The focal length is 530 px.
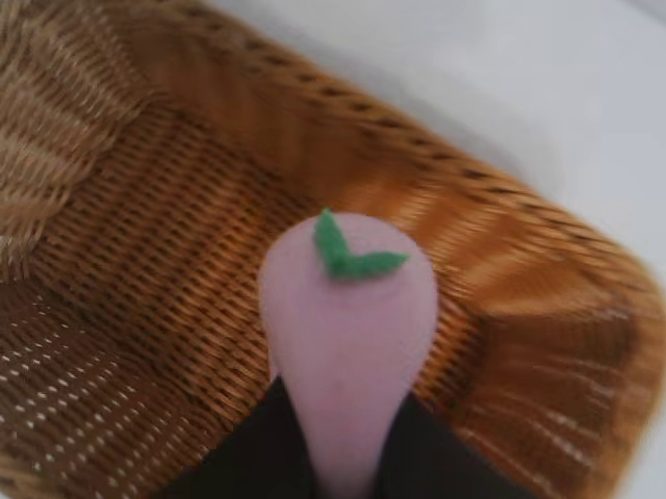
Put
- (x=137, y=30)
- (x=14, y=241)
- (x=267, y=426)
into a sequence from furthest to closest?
(x=14, y=241) > (x=137, y=30) > (x=267, y=426)

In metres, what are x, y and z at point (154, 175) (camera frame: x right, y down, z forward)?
(-0.092, -0.032, 0.272)

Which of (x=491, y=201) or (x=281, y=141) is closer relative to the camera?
(x=491, y=201)

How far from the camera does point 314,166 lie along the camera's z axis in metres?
0.24

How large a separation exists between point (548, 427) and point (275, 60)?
0.564ft

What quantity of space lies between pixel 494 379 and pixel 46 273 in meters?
0.22

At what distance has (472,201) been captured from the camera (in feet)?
0.66

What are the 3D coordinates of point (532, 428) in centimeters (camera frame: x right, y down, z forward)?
(7.7, 7.5, 21.2)

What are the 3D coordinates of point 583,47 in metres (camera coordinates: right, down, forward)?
(0.131, -0.101, 0.286)

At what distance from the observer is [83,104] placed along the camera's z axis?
257mm

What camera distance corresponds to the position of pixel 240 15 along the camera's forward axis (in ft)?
0.93

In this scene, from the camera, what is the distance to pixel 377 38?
0.28m

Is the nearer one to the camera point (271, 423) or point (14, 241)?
point (271, 423)

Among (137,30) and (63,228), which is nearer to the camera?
(137,30)

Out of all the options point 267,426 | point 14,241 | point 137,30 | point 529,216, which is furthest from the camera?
point 14,241

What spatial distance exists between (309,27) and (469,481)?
26.0cm

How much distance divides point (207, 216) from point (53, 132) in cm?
7.9

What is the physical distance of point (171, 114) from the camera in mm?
276

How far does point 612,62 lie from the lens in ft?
0.94

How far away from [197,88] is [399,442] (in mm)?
209

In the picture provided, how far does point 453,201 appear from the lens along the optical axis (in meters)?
0.21

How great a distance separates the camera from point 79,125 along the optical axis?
0.26m

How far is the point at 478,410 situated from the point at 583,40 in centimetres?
20.0
